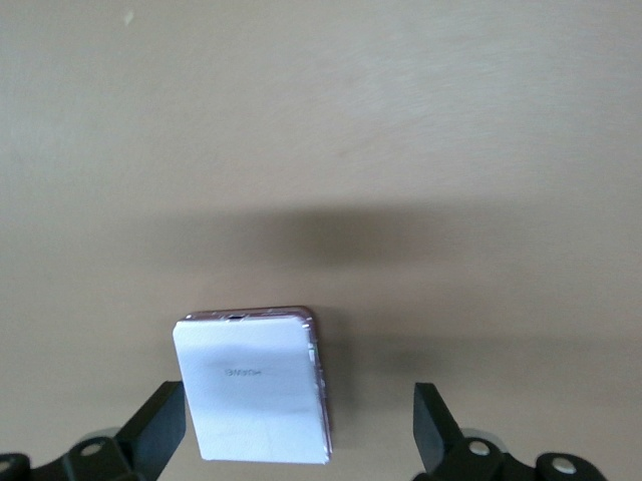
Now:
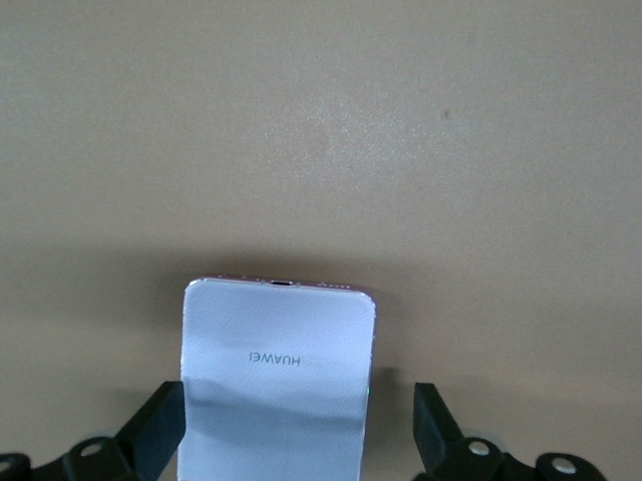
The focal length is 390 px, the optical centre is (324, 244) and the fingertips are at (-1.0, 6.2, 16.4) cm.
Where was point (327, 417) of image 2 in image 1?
[289, 410]
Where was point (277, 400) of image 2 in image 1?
[251, 400]
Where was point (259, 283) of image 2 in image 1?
[219, 320]
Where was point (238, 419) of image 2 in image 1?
[228, 415]
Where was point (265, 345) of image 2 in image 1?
[234, 363]
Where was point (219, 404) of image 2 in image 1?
[212, 405]
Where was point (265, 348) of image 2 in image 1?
[234, 365]
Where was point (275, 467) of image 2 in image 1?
[263, 446]
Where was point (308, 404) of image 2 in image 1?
[274, 401]
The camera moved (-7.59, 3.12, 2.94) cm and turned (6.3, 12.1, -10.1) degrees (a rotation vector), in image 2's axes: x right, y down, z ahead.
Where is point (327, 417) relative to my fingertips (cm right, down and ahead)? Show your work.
Same point in image 1: (289, 410)
Lens distortion: small
With the camera's turn undone = (289, 410) rotated by (-6.3, -12.1, 10.1) degrees = (162, 456)
Disparity in x = 162 - 327 = -165 px
Pixels from centre = 162 - 324 = -162 px
Depth = (focal length * move right - pixels from centre * move ahead) / disparity = (390 * (-7.59) - (-162) * 2.94) / (-165) = (-2960.1 - (-476.28)) / (-165) = -2483.82 / (-165) = 15.1 cm
Right of the camera = (x - centre x) * depth / focal length = (327 - 324) * 15.1 / 390 = 0.1 cm
Down from the camera = (y - centre y) * depth / focal length = (417 - 244) * 15.1 / 390 = 6.7 cm
From the fingertips = (right, down, depth) - fingertips = (0.1, 6.7, 15.1) - (-1.0, 6.2, 16.4) = (1.1, 0.5, -1.3) cm
Is that point where the fingertips would close? yes
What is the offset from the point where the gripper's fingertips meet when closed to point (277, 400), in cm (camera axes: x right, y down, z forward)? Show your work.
Same point in image 1: (251, 400)
Lens distortion: small
With the camera's turn undone = (251, 400) rotated by (-6.3, -12.1, 10.1) degrees = (120, 441)
Disparity in x = 120 - 277 = -157 px
Pixels from centre = 120 - 324 = -204 px
Depth = (focal length * move right - pixels from centre * move ahead) / disparity = (390 * (-7.59) - (-204) * 2.94) / (-157) = (-2960.1 - (-599.76)) / (-157) = -2360.34 / (-157) = 15.0 cm
Right of the camera = (x - centre x) * depth / focal length = (277 - 324) * 15.0 / 390 = -1.8 cm
Down from the camera = (y - centre y) * depth / focal length = (400 - 244) * 15.0 / 390 = 6.0 cm
From the fingertips = (right, down, depth) - fingertips = (-1.8, 6.0, 15.0) - (-1.0, 6.2, 16.4) = (-0.8, -0.2, -1.4) cm
Is that point where the fingertips would close? yes
